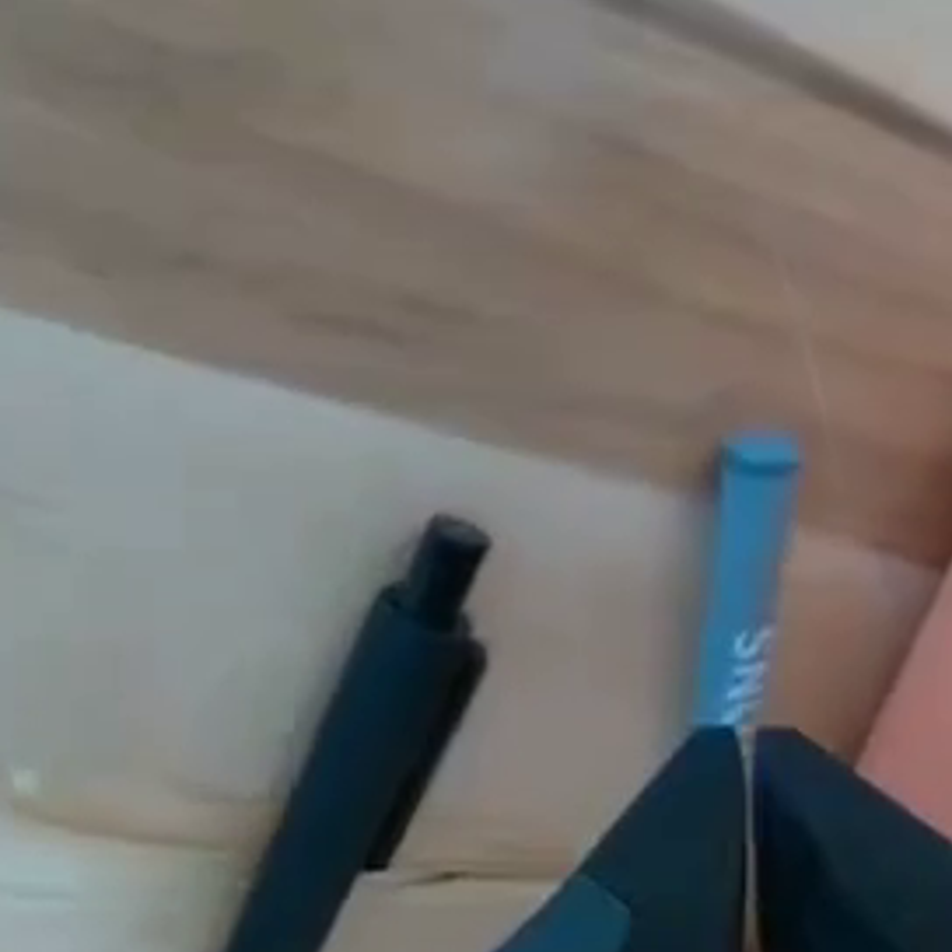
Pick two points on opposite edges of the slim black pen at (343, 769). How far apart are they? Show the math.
True size ≈ 1.3 cm
Edge pixels: (304, 752), (416, 801)
Apparent size = √((416 - 304)² + (801 - 752)²) = 122 px
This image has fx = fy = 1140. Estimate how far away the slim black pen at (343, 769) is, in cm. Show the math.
Depth = focal length × true size / apparent size = 1140 × 1.3 / 122 = 12.1 cm
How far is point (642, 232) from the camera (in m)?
0.108
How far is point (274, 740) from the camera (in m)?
0.121
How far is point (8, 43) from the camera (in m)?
0.084
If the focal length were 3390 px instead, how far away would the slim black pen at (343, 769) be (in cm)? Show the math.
Depth = focal length × true size / apparent size = 3390 × 1.3 / 122 = 36.1 cm
